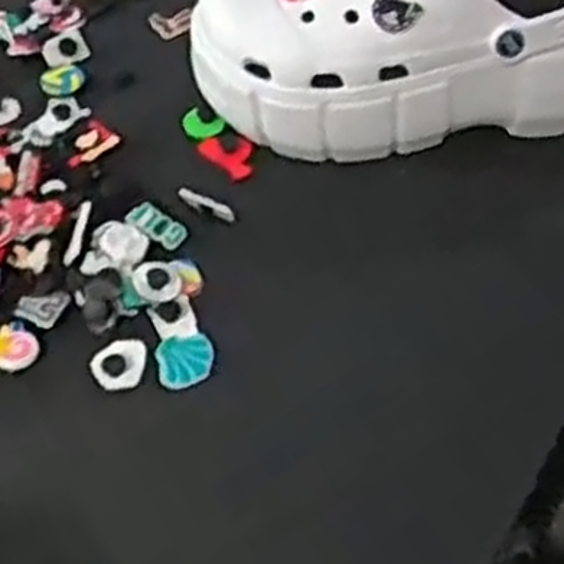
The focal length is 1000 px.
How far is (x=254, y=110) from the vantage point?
0.54 metres

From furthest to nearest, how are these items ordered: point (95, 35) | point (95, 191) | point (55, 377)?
point (95, 35) → point (95, 191) → point (55, 377)

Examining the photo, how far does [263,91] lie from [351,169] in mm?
74

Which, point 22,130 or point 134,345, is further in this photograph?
point 22,130

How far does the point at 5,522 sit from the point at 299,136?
24.1cm

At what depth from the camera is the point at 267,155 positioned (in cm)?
56.9

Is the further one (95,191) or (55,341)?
(95,191)

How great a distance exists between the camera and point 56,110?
1.922 feet

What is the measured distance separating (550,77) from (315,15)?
13.4 cm

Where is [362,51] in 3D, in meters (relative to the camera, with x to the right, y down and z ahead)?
(0.043, -0.122, 0.517)

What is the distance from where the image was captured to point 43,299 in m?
0.50

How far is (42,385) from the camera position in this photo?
19.16 inches

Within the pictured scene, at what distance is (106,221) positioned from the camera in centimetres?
52.3

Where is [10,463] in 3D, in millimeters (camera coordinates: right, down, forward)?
(-122, 81, 470)

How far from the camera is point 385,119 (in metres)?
0.54

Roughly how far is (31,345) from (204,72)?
17.8 cm

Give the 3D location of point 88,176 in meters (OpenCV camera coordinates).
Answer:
(-0.106, -0.058, 0.551)

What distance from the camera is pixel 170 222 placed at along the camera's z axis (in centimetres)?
52.9

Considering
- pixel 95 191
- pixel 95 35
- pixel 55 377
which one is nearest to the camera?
pixel 55 377

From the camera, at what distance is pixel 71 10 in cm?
64.2

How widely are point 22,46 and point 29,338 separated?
0.22 m

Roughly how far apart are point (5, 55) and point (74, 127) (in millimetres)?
82

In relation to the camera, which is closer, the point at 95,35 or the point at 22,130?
the point at 22,130
